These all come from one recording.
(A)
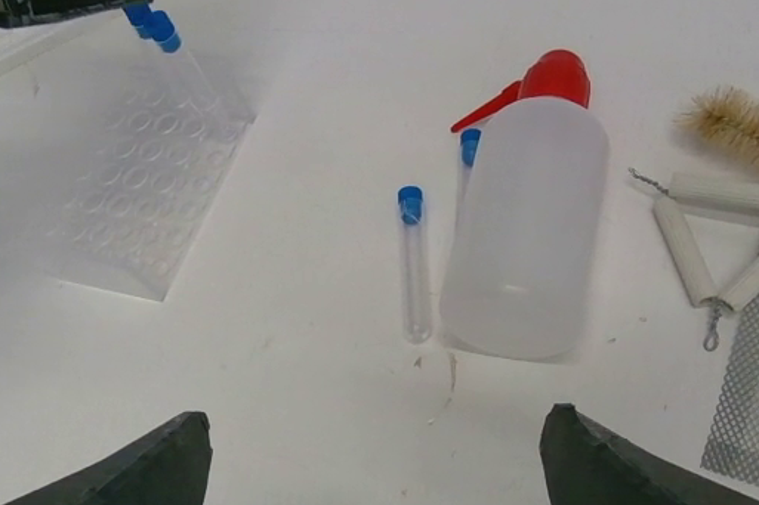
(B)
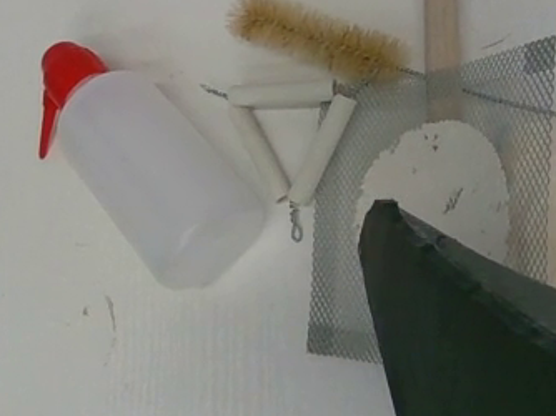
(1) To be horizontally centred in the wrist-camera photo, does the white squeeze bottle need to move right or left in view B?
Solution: right
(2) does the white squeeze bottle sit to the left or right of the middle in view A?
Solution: right
